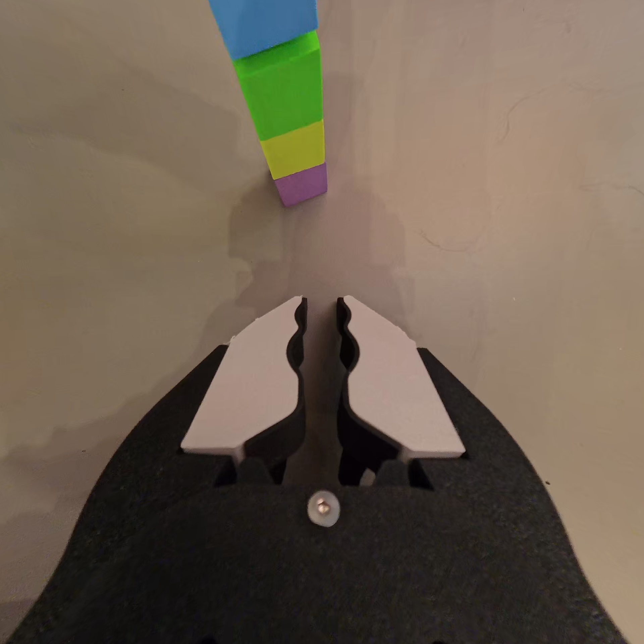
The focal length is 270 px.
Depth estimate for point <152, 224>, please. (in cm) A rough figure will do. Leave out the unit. 15
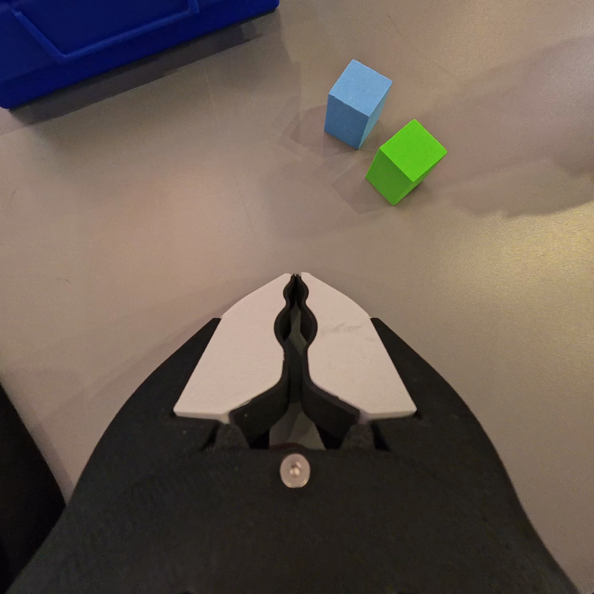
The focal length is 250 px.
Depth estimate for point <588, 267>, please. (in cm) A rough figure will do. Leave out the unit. 15
